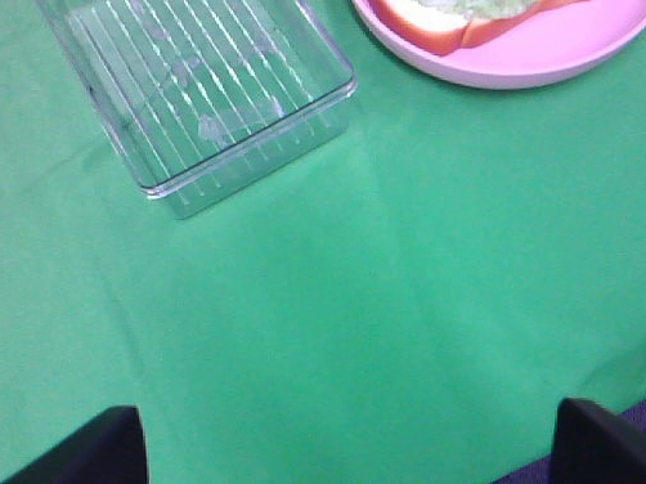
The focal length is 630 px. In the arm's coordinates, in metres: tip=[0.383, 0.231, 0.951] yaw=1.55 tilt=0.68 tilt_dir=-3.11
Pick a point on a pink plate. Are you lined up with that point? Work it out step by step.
Pink plate: at (564, 41)
Where the gripper would land if lowered vertically: (351, 474)
Error right in the picture ≈ 0.133 m
Error up in the picture ≈ 0.267 m
Picture right, in the arm's axes = (cos(yaw), sin(yaw)) = (cos(1.55), sin(1.55)) = (0.021, 1.000)
Picture up, in the arm's axes = (-sin(yaw), cos(yaw)) = (-1.000, 0.021)
Move = error right * picture right + error up * picture up = 0.133 * (0.021, 1.000) + 0.267 * (-1.000, 0.021) = (-0.264, 0.139) m
Target = tip + move = (0.383, 0.231) + (-0.264, 0.139) = (0.119, 0.370) m
Length of the move = sqrt((-0.264)^2 + 0.139^2) = 0.298 m
Lined up (within 0.02 m)? 0.298 >= 0.02, so no
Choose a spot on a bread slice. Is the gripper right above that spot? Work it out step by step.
Bread slice: at (430, 28)
Where the gripper would land if lowered vertically: (351, 474)
Error right in the picture ≈ 0.047 m
Error up in the picture ≈ 0.262 m
Picture right, in the arm's axes = (cos(yaw), sin(yaw)) = (cos(1.55), sin(1.55)) = (0.021, 1.000)
Picture up, in the arm's axes = (-sin(yaw), cos(yaw)) = (-1.000, 0.021)
Move = error right * picture right + error up * picture up = 0.047 * (0.021, 1.000) + 0.262 * (-1.000, 0.021) = (-0.261, 0.053) m
Target = tip + move = (0.383, 0.231) + (-0.261, 0.053) = (0.122, 0.284) m
Length of the move = sqrt((-0.261)^2 + 0.053^2) = 0.266 m
Lined up (within 0.02 m)? 0.266 >= 0.02, so no
